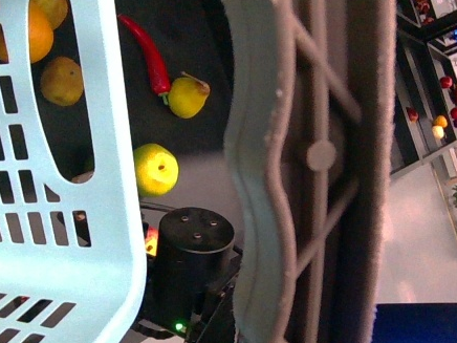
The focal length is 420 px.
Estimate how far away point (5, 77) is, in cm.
24.5
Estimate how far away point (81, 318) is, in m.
0.227
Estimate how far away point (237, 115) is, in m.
0.068
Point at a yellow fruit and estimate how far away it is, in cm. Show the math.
Location: (155, 170)
Edge pixels: (154, 144), (160, 196)
Span in pixels = √((160 - 154)² + (196 - 144)²) = 52 px
Actual span ≈ 7.8 cm
Distance = focal length × actual span / span in pixels = 420 × 7.8 / 52 = 63.0 cm
